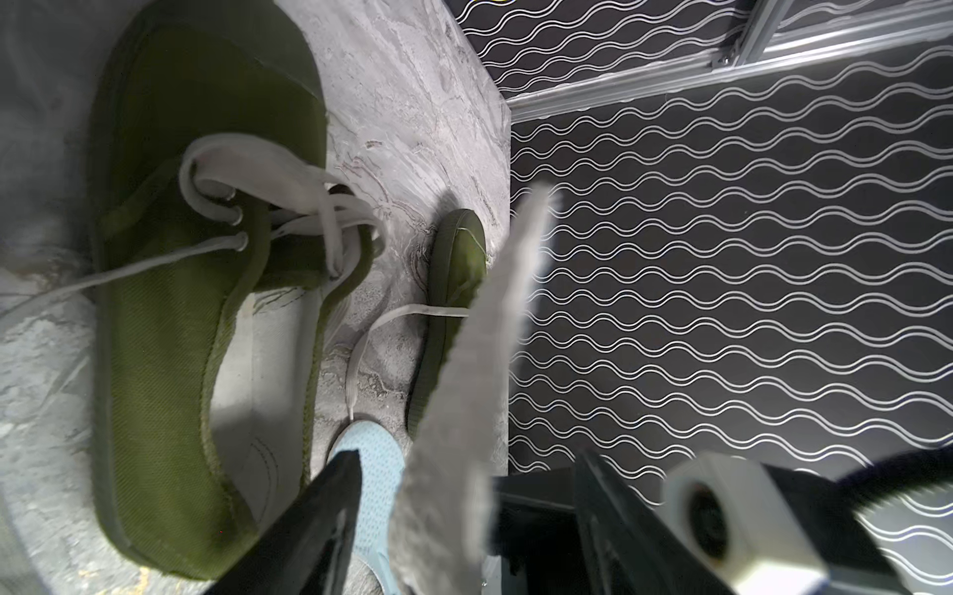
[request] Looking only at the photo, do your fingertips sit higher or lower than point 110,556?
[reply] higher
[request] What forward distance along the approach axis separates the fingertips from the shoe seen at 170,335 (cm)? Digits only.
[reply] 5.1
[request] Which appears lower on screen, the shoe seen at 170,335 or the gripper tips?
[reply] the gripper tips
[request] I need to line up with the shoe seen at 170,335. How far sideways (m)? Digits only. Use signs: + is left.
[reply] 0.123
